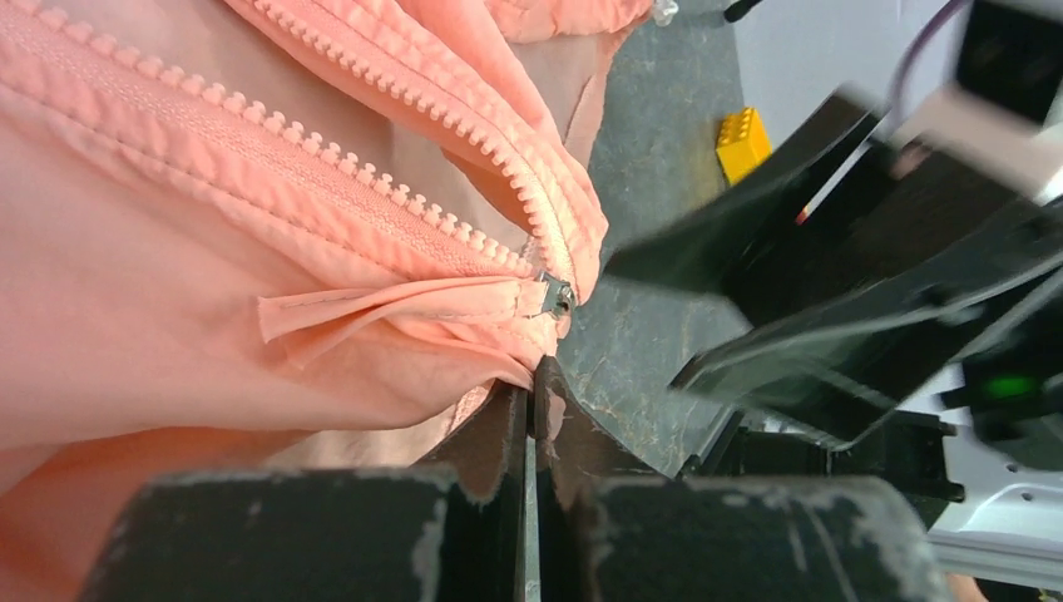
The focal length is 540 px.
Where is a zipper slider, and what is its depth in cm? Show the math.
Position in the image: (559, 301)
Edges: (553, 275), (561, 316)
Apparent span = √((561 − 553)² + (316 − 275)²) = 42 px
True span ≈ 1.1 cm
Distance from the camera = focal length × true span ÷ apparent span = 540 × 1.1 ÷ 42 = 14.1 cm
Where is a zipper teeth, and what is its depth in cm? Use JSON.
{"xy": [149, 65], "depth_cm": 10.4}
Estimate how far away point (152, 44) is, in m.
0.118
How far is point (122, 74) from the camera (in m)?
0.102
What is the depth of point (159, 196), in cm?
10.3
